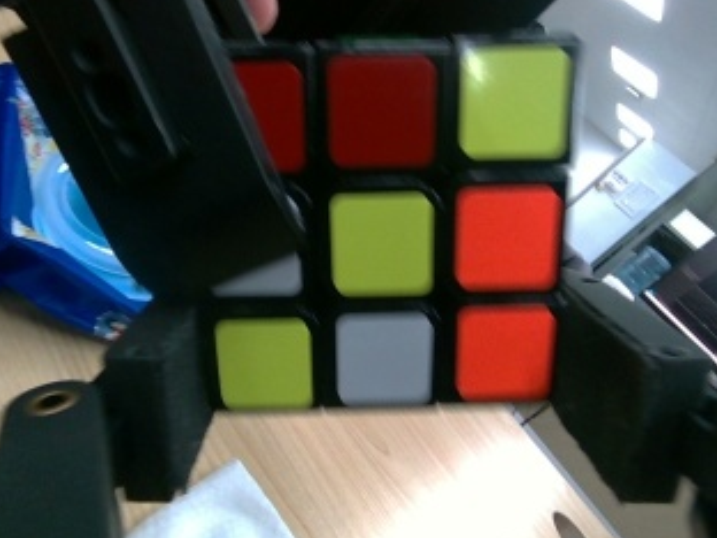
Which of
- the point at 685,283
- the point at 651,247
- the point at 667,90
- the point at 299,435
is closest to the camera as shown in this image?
the point at 299,435

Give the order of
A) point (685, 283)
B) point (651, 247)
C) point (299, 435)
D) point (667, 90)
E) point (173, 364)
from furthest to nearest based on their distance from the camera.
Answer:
point (651, 247) > point (667, 90) > point (685, 283) > point (299, 435) > point (173, 364)

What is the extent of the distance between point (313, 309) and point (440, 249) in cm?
2.3

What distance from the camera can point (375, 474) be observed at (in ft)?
0.919

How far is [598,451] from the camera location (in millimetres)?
77

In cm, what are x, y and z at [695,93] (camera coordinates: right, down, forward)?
(233.3, -122.2, 353.5)

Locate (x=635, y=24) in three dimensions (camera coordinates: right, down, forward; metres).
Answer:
(1.919, -1.700, 3.517)

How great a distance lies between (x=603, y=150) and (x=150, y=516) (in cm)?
469.7

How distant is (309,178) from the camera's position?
7.7cm

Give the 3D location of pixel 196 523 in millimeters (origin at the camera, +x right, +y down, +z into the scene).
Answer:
(-60, 94, 182)

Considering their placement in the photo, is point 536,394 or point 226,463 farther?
point 226,463

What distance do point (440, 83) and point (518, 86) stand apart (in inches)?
0.46

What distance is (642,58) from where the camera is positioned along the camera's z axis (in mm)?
3686

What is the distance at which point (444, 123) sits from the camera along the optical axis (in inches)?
2.98

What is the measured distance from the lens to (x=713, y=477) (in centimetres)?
6.3

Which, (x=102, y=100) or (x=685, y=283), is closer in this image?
(x=102, y=100)

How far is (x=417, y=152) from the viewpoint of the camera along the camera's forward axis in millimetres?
77

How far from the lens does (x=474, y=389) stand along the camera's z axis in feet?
0.284

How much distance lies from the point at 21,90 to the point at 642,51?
170.20 inches

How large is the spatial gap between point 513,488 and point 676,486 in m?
0.358

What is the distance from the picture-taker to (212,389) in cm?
8.4

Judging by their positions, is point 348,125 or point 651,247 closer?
point 348,125

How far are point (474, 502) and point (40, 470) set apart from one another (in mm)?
332
